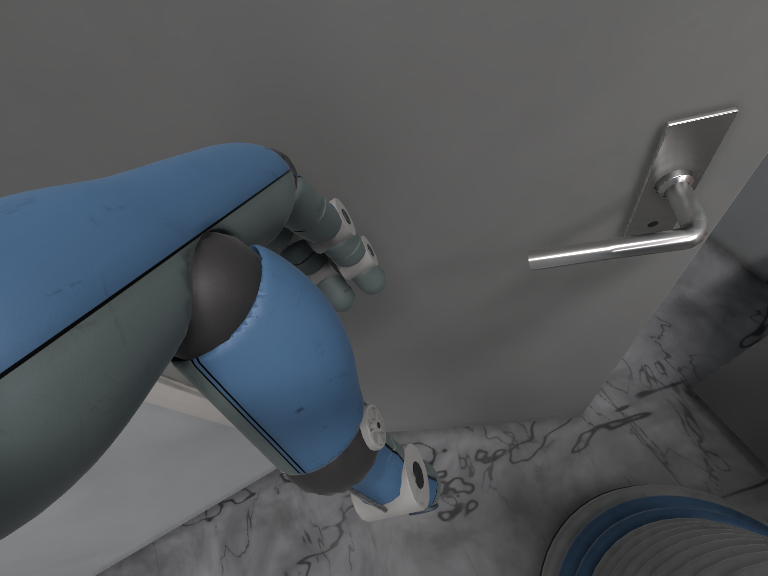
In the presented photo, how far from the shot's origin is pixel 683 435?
1.08m

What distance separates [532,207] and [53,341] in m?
0.34

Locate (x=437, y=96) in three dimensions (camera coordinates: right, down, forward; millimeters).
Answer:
(33, -118, 249)

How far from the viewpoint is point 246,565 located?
4.020 feet

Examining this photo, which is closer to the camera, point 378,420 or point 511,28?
point 378,420

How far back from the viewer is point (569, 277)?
17.66 inches

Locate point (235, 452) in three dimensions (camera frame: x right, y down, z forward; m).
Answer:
(-0.401, 0.444, 1.093)

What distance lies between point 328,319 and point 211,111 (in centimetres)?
19.6

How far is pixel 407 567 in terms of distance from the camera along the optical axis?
1109 millimetres

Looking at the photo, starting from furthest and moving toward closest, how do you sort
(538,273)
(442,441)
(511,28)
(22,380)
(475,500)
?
(442,441), (475,500), (538,273), (511,28), (22,380)

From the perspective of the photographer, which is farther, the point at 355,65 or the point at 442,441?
the point at 442,441

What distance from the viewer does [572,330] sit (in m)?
0.58

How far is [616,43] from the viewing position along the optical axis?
22.3cm

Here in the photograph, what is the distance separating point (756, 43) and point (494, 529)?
1.18 metres

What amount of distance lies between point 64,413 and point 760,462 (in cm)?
142.5

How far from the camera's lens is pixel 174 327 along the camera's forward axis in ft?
0.31

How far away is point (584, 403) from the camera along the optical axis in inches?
39.15

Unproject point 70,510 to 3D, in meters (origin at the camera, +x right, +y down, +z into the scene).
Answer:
(-0.720, 0.511, 0.930)

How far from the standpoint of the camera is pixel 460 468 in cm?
118.7

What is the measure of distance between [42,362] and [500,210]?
32.9 centimetres

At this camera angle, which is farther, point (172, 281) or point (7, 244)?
point (172, 281)

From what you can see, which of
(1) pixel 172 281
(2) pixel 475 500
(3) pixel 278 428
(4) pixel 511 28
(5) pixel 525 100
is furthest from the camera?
(2) pixel 475 500

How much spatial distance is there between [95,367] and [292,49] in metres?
0.21
